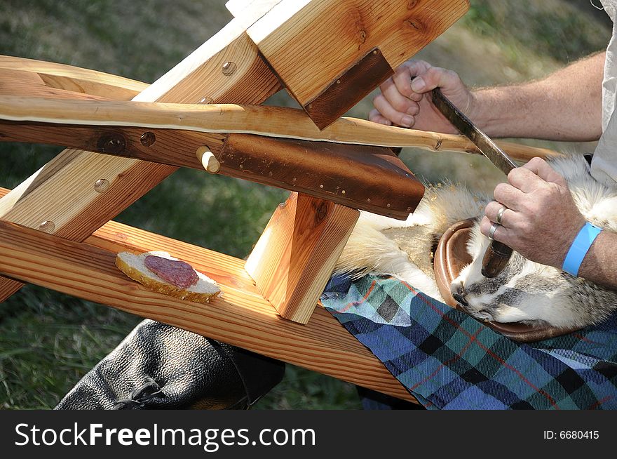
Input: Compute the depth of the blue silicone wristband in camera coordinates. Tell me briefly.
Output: Depth: 128 cm.
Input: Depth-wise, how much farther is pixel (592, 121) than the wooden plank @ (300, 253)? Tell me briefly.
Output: Something like 36 cm.
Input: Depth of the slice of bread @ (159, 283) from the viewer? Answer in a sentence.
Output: It's 116 cm away.
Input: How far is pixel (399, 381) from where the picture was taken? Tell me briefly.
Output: 131 cm from the camera.
